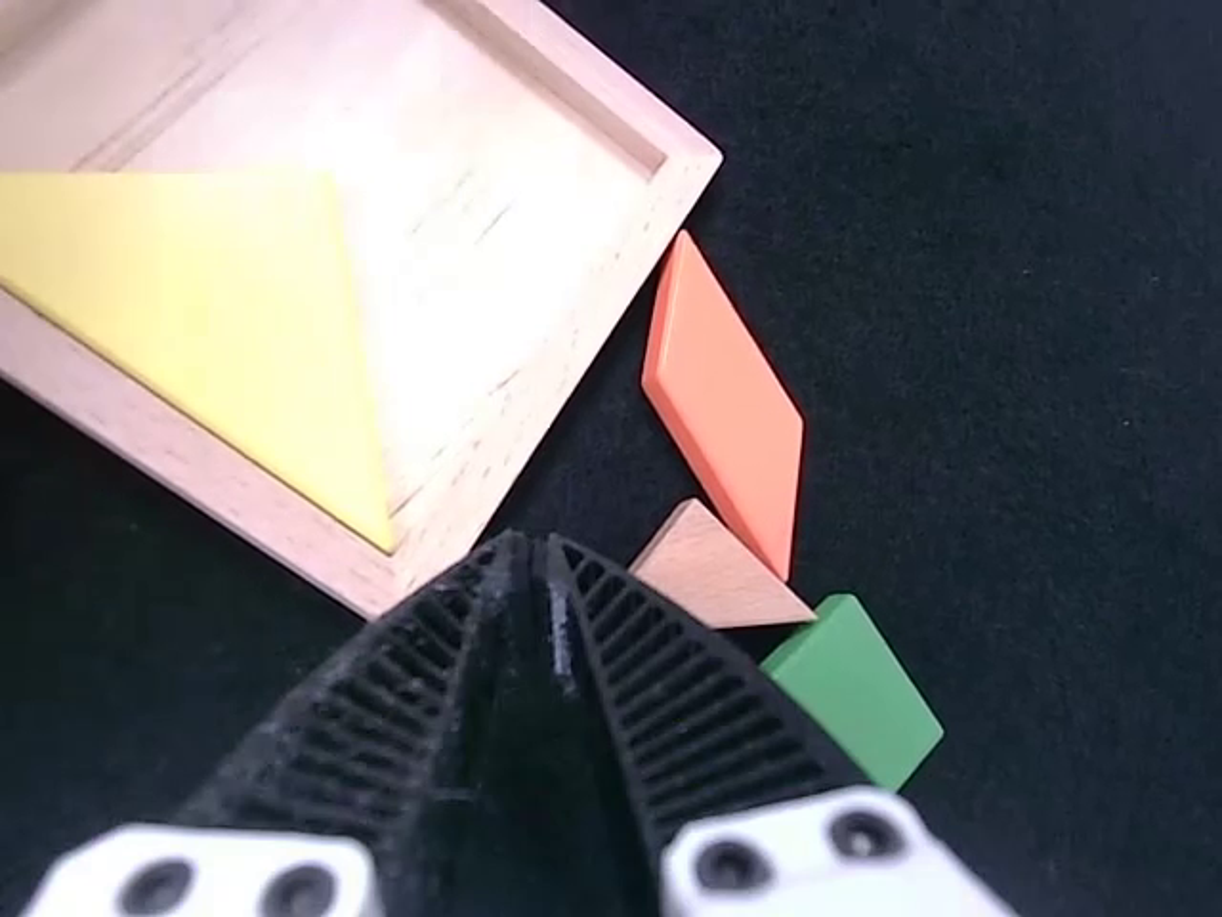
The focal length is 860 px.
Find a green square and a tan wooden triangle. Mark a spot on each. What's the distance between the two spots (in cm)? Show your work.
Green square: at (854, 690), depth ~ 16.7 cm
Tan wooden triangle: at (716, 575), depth ~ 16.4 cm
Difference across the image ~ 3.5 cm
Depth difference = 16.7 - 16.4 = 0.3 cm
Distance = sqrt(difference across the image**2 + depth difference**2) = sqrt(3.5**2 + 0.3**2) = 3.5 cm
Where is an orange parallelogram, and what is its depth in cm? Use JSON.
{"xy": [726, 402], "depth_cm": 17.9}
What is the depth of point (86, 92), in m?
0.150
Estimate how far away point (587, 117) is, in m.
0.186
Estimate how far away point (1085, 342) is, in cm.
23.1
